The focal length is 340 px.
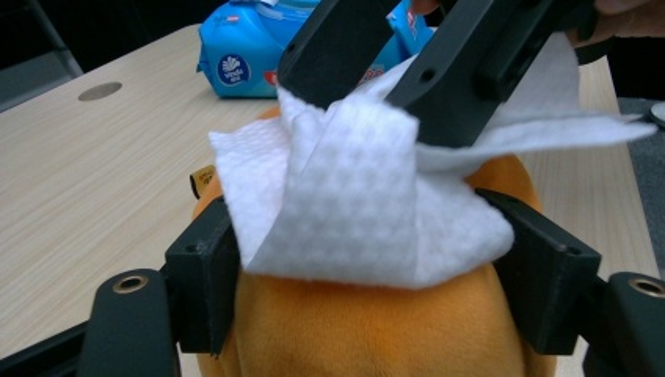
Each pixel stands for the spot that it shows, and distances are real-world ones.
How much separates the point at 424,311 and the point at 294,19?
293 mm

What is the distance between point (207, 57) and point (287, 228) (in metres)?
0.30

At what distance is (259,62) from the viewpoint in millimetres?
303

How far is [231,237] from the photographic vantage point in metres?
0.07

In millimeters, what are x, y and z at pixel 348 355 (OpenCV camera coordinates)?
(3, 31, 63)

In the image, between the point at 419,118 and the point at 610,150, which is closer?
the point at 419,118

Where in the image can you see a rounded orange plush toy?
(353, 330)

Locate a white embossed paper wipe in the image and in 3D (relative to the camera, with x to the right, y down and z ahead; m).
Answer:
(353, 206), at (0.004, 0.004, 0.071)

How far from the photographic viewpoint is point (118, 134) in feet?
1.04

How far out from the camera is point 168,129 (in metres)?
0.31

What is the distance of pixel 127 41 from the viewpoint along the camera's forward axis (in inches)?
61.18

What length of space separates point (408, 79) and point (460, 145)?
21mm

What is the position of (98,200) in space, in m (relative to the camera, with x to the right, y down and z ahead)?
(-0.171, 0.008, 0.246)

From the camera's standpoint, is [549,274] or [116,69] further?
[116,69]

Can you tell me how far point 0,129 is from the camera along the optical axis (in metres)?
0.36

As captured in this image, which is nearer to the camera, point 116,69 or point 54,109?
point 54,109

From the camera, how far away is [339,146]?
0.239ft

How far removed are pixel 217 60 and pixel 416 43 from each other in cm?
18.1

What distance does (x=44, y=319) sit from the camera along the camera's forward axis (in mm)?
176
